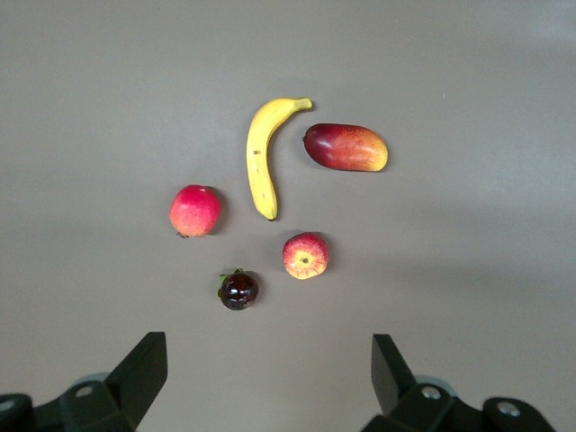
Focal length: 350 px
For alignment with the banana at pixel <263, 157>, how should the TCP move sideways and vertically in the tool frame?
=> Approximately 0.031 m to the left and 0.123 m up.
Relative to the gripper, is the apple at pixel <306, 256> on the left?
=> nope
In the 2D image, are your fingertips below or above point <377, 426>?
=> In the 2D image, the fingertips are above point <377, 426>.
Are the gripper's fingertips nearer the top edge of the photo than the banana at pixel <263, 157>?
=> Nope.
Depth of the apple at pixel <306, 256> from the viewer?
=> About 0.502 m from the camera.
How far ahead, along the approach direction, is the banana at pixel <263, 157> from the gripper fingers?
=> Approximately 0.368 m.
